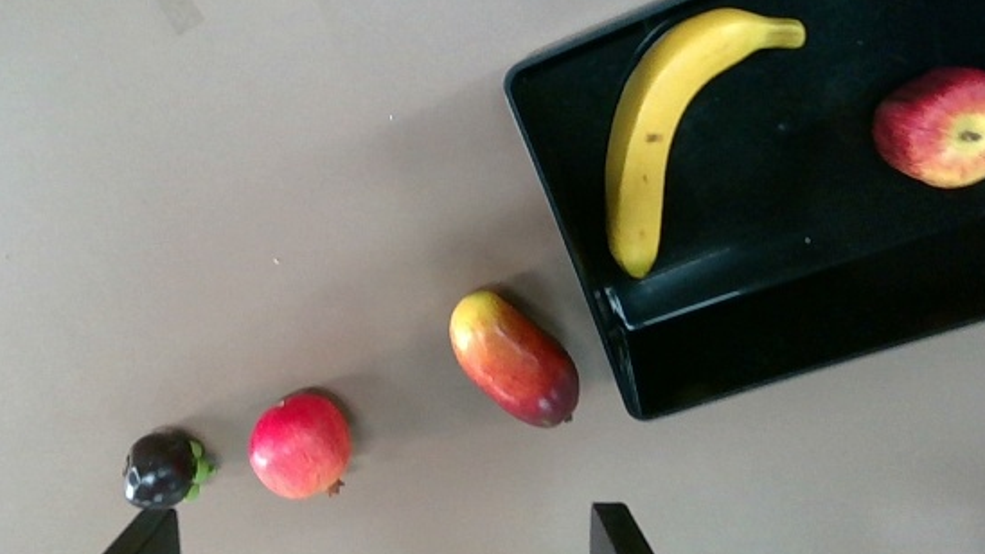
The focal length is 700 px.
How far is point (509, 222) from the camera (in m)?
0.506
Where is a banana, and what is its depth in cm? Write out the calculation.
Pixel: (709, 42)
Edge pixels: (606, 221), (747, 13)
Size in pixels = √((747 − 606)² + (221 − 13)²) = 251 px
Physical size ≈ 15.2 cm
Depth = focal length × physical size / size in pixels = 700 × 15.2 / 251 = 42.4 cm
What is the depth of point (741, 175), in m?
0.481
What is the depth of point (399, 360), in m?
0.557
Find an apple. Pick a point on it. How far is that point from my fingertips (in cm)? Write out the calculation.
Where the fingertips would meet: at (389, 521), depth ≈ 16.4 cm
Apple: at (937, 128), depth ≈ 41.1 cm
Forward = object depth − fingertip depth = 41.1 − 16.4 = 24.7 cm
Right of the fingertips ≈ 31.0 cm
Down from the fingertips ≈ -13.9 cm
Distance = √(forward² + right² + down²) = √(24.7² + 31.0² + (-13.9)²) = 42.0 cm
